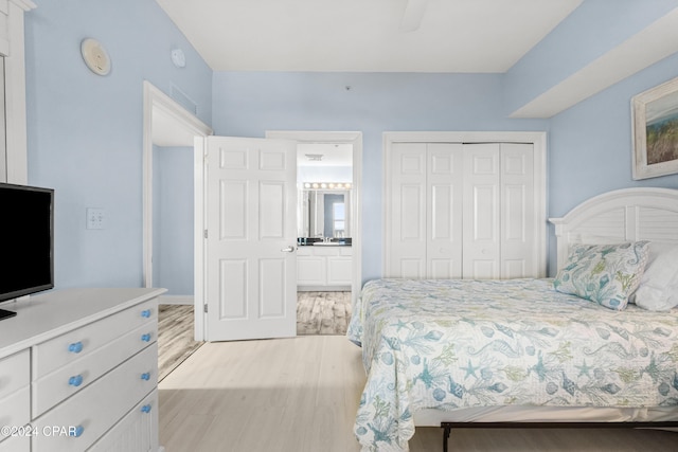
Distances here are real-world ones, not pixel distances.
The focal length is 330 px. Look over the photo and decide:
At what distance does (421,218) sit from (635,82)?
1973 mm

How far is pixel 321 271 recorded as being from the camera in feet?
18.9

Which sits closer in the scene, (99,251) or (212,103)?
(99,251)

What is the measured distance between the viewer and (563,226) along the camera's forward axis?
3137mm

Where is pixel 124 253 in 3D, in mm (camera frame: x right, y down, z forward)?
(-1327, 170, 2033)

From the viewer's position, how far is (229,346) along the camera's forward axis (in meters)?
3.13

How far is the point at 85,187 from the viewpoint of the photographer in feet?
5.71

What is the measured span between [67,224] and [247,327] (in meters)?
1.98

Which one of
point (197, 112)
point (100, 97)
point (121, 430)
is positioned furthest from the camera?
point (197, 112)

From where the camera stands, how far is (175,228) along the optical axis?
15.8ft

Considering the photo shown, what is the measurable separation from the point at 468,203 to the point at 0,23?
3559mm

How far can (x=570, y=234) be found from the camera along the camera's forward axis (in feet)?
10.0

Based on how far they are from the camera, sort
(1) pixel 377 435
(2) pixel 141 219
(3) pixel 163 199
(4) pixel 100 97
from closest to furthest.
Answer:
(1) pixel 377 435
(4) pixel 100 97
(2) pixel 141 219
(3) pixel 163 199

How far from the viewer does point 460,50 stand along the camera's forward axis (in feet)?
10.00

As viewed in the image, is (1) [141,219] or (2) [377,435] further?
(1) [141,219]

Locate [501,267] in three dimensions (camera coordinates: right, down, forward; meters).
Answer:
(1.74, 0.44, 3.52)

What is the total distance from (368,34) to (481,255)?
2.44m

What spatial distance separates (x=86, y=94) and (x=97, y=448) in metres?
1.66

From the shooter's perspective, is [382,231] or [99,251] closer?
[99,251]

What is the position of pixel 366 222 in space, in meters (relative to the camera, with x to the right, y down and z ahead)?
(0.29, -0.03, 3.49)

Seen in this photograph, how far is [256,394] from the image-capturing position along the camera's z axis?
2283mm

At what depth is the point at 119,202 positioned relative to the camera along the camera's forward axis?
6.55 ft

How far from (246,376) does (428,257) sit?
6.90 feet
